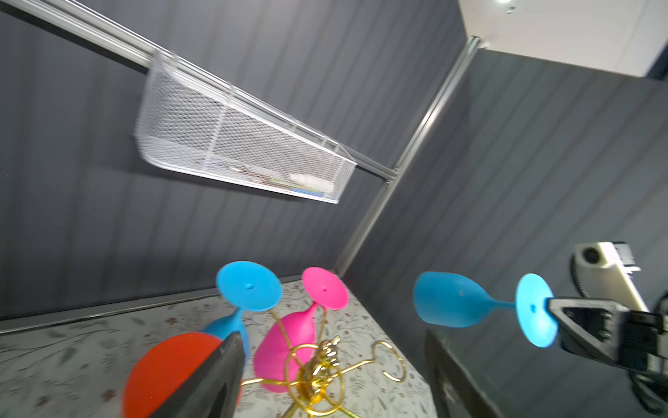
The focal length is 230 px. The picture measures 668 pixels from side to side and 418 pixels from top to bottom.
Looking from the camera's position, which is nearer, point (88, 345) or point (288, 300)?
point (88, 345)

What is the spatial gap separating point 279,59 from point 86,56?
271 mm

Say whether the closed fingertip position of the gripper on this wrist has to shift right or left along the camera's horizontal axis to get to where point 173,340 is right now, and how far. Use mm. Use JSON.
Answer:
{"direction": "left", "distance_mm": 127}

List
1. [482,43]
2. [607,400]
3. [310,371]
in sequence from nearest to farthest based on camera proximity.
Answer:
[310,371], [607,400], [482,43]

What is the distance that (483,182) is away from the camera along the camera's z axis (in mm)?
738

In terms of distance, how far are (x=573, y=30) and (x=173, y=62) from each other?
83.5 centimetres

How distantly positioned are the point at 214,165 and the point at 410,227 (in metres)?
0.71

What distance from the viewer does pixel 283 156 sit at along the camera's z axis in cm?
42.5

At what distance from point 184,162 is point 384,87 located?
547 millimetres

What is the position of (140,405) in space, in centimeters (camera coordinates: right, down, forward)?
(-12.3, 11.6, 14.8)

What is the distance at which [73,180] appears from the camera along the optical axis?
0.36 m

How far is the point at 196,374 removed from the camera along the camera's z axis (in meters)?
0.07

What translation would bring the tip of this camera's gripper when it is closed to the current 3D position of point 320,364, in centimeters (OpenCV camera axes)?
(-1.2, 8.8, 12.9)

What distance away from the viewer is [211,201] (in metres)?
0.52

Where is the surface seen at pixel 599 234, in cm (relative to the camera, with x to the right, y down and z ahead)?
(64.9, 5.7, 57.1)

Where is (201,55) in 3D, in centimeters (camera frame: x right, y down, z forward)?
(-21.1, -22.8, 37.1)

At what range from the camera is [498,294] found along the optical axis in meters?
0.69

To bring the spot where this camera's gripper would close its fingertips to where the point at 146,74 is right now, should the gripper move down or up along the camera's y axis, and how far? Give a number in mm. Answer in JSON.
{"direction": "up", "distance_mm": 237}

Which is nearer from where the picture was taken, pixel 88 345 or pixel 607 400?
pixel 88 345

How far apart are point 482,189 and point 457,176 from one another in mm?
86

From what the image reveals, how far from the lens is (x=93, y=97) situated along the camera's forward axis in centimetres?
32.3

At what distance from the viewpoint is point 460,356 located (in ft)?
0.25

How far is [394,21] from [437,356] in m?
0.68

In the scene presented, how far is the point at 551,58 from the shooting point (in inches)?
25.72

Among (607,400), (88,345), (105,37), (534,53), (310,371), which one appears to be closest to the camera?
(310,371)

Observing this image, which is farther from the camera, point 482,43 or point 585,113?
point 482,43

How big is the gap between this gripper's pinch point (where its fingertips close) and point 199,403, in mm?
47
